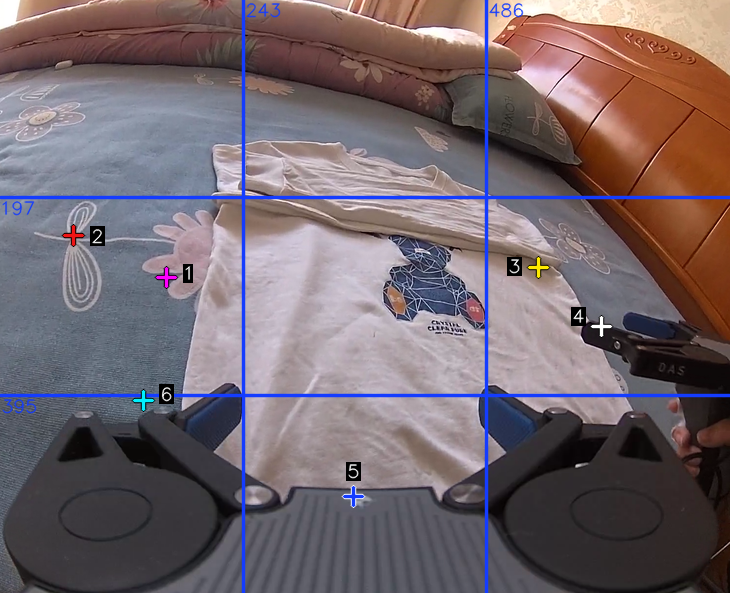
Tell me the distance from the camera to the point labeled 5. 2.4 in or so.
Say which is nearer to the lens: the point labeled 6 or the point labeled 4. The point labeled 6 is in front.
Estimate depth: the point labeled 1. Roughly 9.5 in.
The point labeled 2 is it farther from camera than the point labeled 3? Nope
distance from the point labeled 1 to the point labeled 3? Somewhere around 16.8 in.
